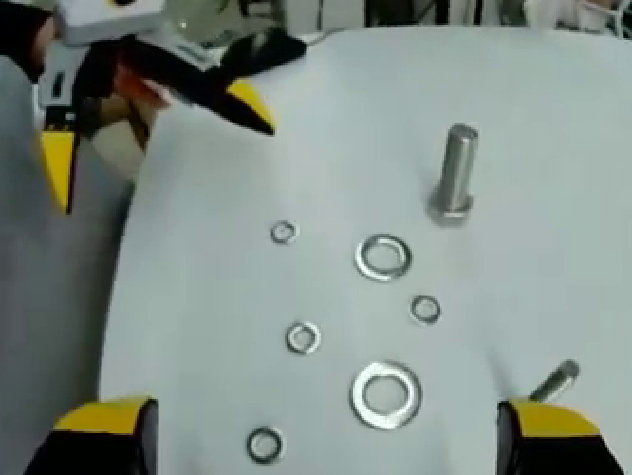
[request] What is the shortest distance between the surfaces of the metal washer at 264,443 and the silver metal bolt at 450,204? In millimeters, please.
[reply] Approx. 166mm.
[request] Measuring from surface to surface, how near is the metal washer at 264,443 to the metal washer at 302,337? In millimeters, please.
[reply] Approx. 44mm.
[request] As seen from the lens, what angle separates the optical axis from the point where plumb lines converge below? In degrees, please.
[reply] Approx. 42 deg.
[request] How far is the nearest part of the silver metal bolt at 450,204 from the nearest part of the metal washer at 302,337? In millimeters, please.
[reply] Approx. 111mm.
